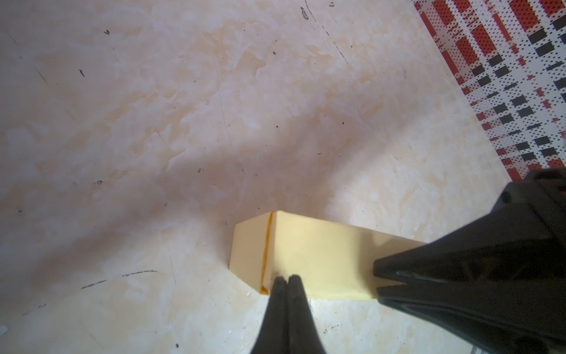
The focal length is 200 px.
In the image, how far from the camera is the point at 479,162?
0.457 metres

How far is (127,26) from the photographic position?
202 millimetres

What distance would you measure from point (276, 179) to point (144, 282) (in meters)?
0.148

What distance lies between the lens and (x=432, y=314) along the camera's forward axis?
112 mm

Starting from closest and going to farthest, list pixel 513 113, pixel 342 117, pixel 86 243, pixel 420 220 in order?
pixel 86 243 < pixel 342 117 < pixel 420 220 < pixel 513 113

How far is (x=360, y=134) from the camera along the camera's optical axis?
31.0 cm

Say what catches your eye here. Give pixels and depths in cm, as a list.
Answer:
- paper box [322,254]: 11.7 cm

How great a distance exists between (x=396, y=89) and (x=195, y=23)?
0.348 m

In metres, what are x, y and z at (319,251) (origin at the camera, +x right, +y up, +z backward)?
(0.019, -0.042, -0.117)

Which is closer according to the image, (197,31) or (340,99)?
(197,31)

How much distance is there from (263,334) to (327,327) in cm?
19.7

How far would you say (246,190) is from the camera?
216mm

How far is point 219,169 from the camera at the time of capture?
209 millimetres

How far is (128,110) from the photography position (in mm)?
186

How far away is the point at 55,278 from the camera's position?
143mm

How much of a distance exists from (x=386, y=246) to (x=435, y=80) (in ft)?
1.582

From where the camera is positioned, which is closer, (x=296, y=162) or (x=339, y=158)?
(x=296, y=162)

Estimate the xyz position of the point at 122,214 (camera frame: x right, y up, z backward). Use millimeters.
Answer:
(-138, -31, -167)
